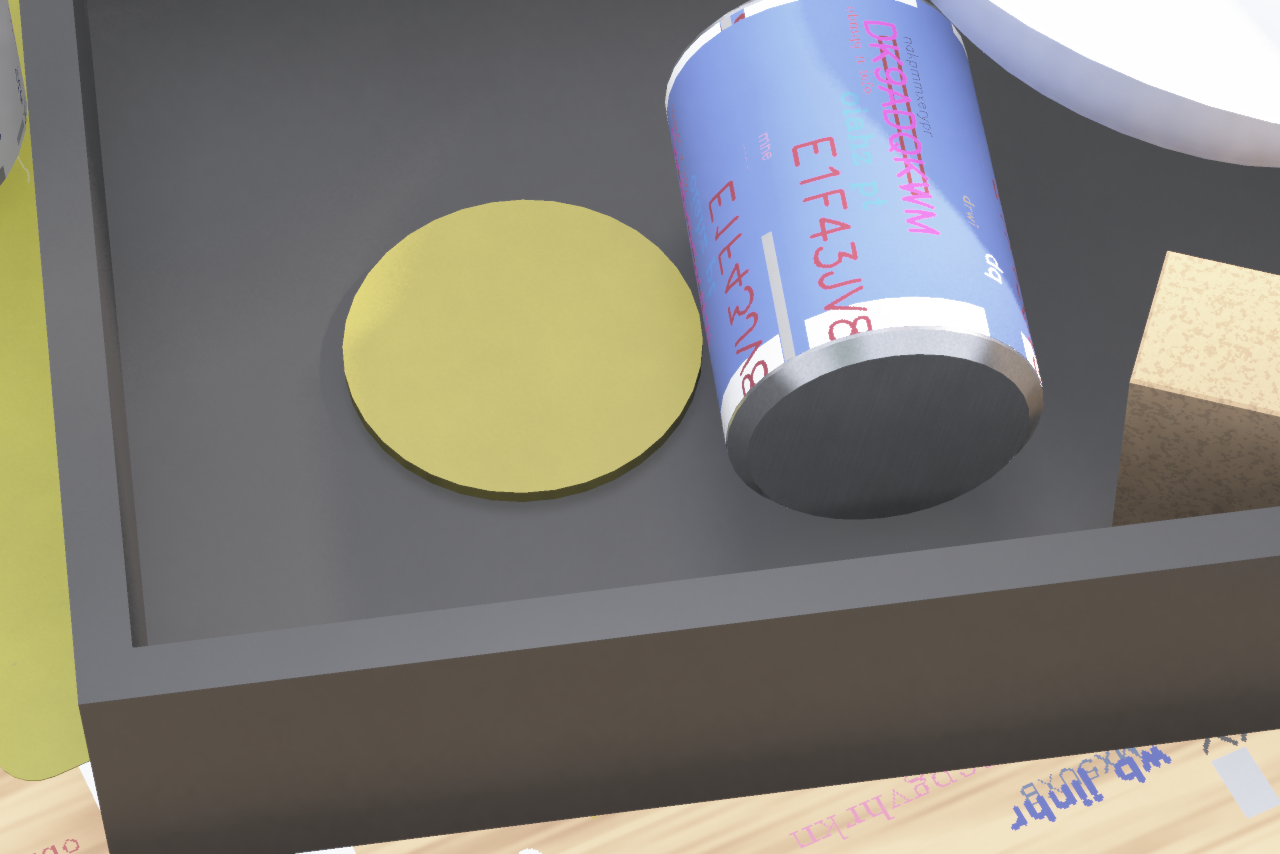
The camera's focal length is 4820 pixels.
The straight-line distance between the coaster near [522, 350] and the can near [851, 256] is 10.7 cm.
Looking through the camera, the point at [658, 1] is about 123.2 cm away.
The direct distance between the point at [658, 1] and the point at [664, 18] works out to 0.6 cm.
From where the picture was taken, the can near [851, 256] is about 109.3 cm away.
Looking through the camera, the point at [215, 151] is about 120.6 cm away.
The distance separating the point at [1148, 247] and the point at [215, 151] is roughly 23.4 cm.
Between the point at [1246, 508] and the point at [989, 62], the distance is 16.8 cm.
